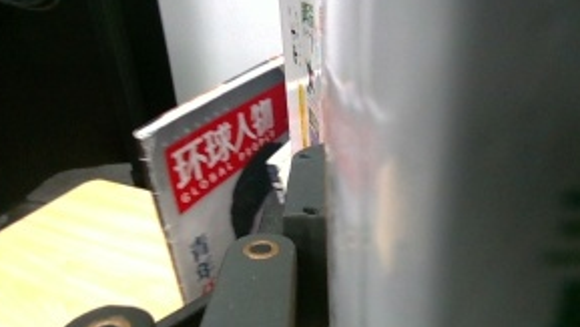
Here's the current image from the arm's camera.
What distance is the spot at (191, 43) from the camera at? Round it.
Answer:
183cm
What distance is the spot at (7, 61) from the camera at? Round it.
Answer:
150cm
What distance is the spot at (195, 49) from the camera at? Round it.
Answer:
184cm
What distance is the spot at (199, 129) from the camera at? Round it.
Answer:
30cm
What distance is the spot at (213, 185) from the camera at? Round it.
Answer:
32cm
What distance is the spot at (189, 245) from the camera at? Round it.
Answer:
31cm
